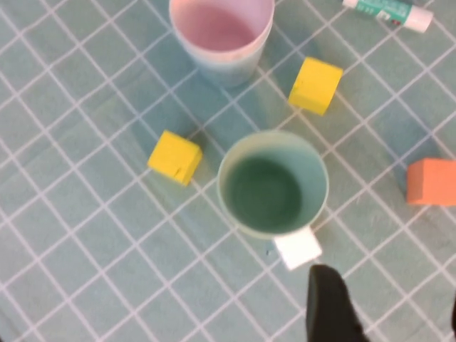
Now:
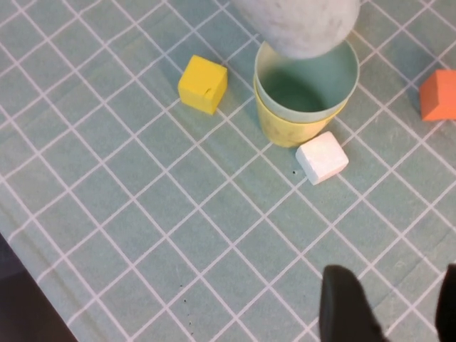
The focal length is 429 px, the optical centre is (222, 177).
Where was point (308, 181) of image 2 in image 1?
[281, 263]
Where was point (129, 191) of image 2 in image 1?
[98, 264]
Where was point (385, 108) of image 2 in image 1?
[368, 188]
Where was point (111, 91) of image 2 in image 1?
[82, 155]
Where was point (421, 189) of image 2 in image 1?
[397, 278]
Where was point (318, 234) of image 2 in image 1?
[287, 320]
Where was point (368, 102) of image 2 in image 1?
[350, 180]
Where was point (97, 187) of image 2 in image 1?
[66, 259]
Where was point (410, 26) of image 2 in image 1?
[404, 94]
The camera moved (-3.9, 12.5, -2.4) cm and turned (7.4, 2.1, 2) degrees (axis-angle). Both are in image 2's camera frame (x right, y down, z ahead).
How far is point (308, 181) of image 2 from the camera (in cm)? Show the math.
Same point in image 1: (281, 263)
Lens distortion: small
Corrected for the turn = (281, 263) rotated by (-7.4, -2.1, -2) degrees = (271, 320)
Shift in y = 320 - 181 = 139 px
Pixels from centre = 320 - 177 = 143 px
Depth = (focal length * move down - pixels from centre * move ahead) / shift = (429 * 12.5 - 143 * (-2.4)) / 139 = (5362.5 - (-343.2)) / 139 = 5705.7 / 139 = 41.0 cm
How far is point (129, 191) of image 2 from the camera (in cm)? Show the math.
Same point in image 1: (98, 264)
Lens distortion: small
Corrected for the turn = (98, 264) rotated by (-7.4, -2.1, -2) degrees = (80, 330)
Shift in y = 330 - 191 = 139 px
Pixels from centre = 330 - 177 = 153 px
Depth = (focal length * move down - pixels from centre * move ahead) / shift = (429 * 12.5 - 153 * (-2.4)) / 139 = (5362.5 - (-367.2)) / 139 = 5729.7 / 139 = 41.2 cm
